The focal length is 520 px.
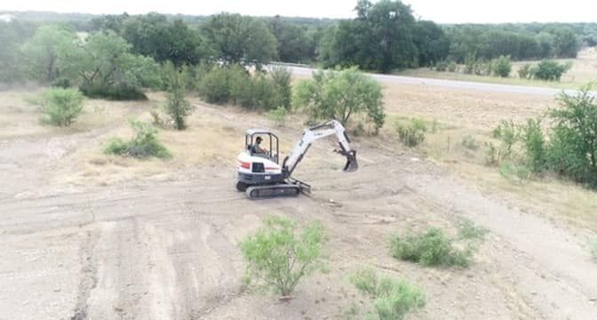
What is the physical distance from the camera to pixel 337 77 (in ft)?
90.2

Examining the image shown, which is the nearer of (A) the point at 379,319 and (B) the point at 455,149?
(A) the point at 379,319

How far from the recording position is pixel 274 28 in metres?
72.4

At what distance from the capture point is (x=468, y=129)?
1214 inches

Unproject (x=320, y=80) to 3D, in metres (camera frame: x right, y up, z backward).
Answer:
(1.21, 4.41, -28.59)

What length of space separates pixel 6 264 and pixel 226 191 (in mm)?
6948

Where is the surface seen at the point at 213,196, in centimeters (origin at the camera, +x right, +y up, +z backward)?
(-261, -113, -1584)

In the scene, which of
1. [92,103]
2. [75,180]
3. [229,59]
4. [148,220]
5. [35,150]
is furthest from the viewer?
[229,59]

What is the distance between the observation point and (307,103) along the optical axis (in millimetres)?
28375

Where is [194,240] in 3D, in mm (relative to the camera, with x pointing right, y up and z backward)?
(-2513, -1935, -12398)

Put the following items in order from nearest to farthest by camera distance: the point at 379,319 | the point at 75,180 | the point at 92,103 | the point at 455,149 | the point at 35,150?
the point at 379,319 → the point at 75,180 → the point at 35,150 → the point at 455,149 → the point at 92,103

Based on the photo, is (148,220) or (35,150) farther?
(35,150)

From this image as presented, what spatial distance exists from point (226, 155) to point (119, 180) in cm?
543

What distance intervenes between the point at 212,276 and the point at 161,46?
3846 centimetres

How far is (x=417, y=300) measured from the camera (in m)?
8.30

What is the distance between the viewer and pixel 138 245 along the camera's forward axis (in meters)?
11.9

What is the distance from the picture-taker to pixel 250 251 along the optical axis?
9.01 metres

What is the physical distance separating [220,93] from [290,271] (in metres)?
28.8

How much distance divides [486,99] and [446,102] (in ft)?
10.2

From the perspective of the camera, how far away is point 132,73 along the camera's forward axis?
35500 mm

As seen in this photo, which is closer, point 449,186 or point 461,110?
point 449,186

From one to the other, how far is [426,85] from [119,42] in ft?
85.5

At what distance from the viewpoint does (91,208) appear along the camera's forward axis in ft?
46.9
